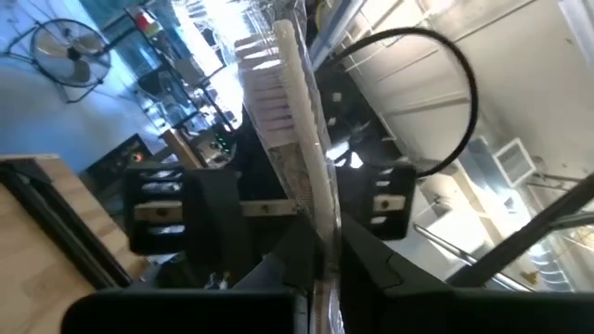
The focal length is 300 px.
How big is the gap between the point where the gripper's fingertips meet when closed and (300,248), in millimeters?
35

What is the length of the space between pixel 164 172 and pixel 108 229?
657 mm

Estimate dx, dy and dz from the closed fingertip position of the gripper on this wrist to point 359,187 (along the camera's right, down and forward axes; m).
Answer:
(0.027, -0.008, 0.075)

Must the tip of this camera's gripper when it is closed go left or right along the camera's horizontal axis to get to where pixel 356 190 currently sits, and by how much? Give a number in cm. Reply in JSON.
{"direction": "right", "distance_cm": 2.5}

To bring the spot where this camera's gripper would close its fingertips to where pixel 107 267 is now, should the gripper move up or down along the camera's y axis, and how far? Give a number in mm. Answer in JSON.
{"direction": "down", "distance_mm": 178}

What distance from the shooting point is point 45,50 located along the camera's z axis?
8.471 ft

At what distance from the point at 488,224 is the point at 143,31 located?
5246 millimetres

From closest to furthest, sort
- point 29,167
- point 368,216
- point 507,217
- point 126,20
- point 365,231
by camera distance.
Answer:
point 365,231, point 368,216, point 29,167, point 507,217, point 126,20

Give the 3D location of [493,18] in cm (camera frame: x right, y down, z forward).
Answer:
(147.6, -115.4, 225.7)

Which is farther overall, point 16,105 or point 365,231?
point 16,105

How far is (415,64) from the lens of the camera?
11.243 feet

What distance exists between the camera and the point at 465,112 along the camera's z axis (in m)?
3.224

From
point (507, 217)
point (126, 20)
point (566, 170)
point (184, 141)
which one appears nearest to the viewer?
point (184, 141)

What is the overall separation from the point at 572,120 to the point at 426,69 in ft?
4.805

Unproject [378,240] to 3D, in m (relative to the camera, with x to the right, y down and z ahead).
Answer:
(0.021, 0.019, 0.081)

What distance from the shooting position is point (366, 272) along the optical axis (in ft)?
0.211

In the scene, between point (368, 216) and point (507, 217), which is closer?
point (368, 216)

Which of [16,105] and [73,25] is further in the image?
[73,25]

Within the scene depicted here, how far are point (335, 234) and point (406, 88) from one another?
4.208m

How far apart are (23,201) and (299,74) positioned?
67.3cm

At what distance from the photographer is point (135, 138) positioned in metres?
2.347

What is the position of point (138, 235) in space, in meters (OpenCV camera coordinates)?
(-0.093, 0.038, 0.173)

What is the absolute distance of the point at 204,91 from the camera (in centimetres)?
422.7

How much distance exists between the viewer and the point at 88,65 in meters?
2.805

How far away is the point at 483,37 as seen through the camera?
2.440 m

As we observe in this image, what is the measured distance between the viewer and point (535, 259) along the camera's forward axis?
2.891m

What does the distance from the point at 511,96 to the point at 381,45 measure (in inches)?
66.80
